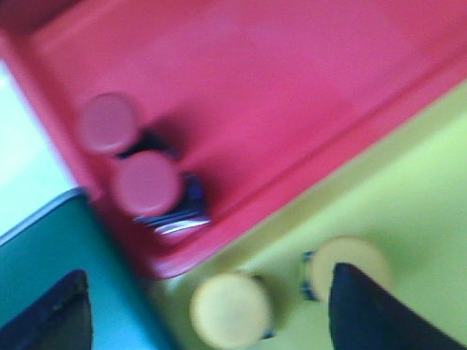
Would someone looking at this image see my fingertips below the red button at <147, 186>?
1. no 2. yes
2
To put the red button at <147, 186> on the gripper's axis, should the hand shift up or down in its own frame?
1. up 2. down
2
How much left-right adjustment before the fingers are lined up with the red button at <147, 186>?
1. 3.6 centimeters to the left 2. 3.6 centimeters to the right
1
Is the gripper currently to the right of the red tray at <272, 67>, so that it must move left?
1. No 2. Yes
1
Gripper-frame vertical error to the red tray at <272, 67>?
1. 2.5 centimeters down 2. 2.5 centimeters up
2
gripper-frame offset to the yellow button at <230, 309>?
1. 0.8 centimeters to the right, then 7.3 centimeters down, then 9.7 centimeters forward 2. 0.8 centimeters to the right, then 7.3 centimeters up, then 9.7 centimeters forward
1
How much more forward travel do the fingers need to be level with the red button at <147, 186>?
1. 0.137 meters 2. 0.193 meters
1
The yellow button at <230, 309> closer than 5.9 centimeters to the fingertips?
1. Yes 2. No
2
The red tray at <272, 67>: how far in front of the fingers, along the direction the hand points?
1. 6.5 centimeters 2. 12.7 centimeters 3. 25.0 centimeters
3
